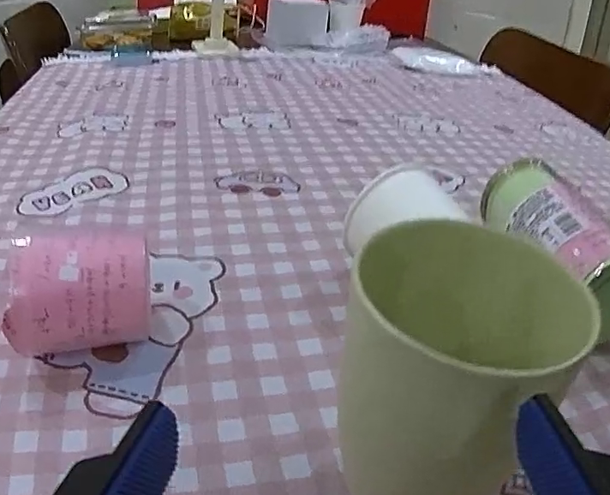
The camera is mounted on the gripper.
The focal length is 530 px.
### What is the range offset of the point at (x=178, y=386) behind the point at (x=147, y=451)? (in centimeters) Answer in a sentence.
I'd say 14.3 centimeters.

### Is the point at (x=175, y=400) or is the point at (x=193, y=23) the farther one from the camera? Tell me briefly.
The point at (x=193, y=23).

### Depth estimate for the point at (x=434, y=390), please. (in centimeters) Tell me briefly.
Around 13.0 centimeters.

